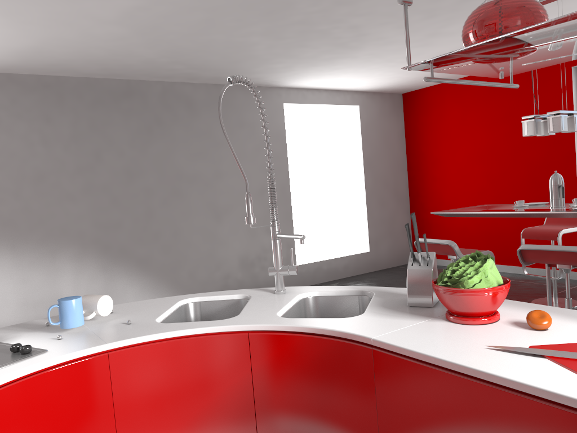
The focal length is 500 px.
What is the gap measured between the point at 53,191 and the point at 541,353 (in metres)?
4.74

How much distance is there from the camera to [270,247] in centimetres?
630

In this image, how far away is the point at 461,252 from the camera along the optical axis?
12.2 feet

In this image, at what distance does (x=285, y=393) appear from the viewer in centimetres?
166

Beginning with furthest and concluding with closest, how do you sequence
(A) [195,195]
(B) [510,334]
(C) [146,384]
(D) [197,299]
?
(A) [195,195]
(D) [197,299]
(C) [146,384]
(B) [510,334]

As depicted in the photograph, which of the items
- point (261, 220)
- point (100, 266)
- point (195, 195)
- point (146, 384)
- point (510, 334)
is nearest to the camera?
point (510, 334)

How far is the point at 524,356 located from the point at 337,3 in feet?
9.86

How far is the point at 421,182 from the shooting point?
7476 mm

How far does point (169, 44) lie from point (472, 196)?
177 inches

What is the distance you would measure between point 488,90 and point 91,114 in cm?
481

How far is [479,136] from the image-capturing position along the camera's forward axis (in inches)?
260

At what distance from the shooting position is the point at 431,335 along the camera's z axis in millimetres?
1414

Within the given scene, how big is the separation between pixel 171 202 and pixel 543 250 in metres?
3.84

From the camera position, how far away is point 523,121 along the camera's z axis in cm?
393

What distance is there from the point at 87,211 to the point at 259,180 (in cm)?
207

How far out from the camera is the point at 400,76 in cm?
630

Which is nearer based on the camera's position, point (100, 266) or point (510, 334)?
point (510, 334)

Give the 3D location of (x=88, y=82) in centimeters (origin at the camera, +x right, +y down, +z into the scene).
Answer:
(-203, -136, 507)

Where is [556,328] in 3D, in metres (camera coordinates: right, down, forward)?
(0.74, 0.31, 1.39)

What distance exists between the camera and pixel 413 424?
1331 mm

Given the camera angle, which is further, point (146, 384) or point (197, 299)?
point (197, 299)

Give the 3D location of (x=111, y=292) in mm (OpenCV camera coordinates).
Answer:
(-1845, 795, 5204)

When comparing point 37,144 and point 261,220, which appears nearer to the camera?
point 37,144
